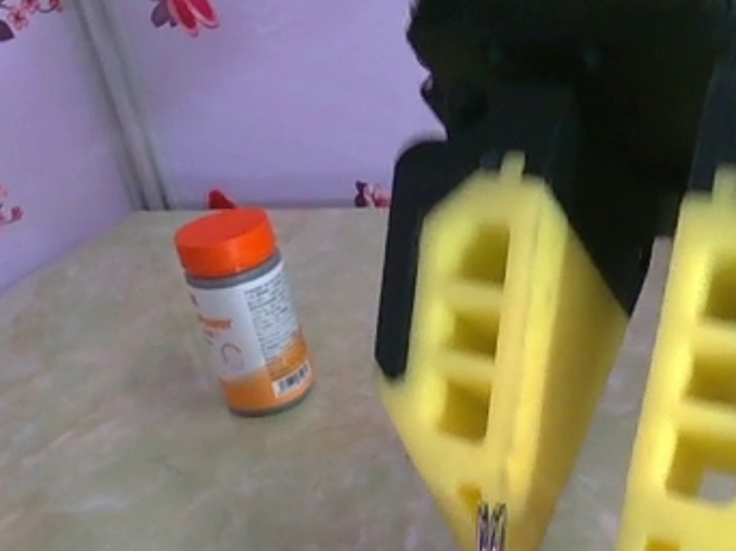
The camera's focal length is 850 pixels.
The segment joining the surface at (300, 373) and the surface at (554, 52) has a length of 384 millimetres.
Of the surface at (216, 321) and the surface at (554, 382), the more distant from the viewpoint is the surface at (216, 321).
The estimated depth of the surface at (554, 52) from the camera is 128 millimetres.
The camera's distance to the surface at (300, 373) comes out to 495 millimetres.
Between the surface at (231, 498) and the surface at (453, 332), the more distant from the lens is the surface at (231, 498).
The distance from the camera to the surface at (706, 112) is 109 millimetres.
The estimated distance from the surface at (231, 498) to the surface at (216, 321) is 96 millimetres.
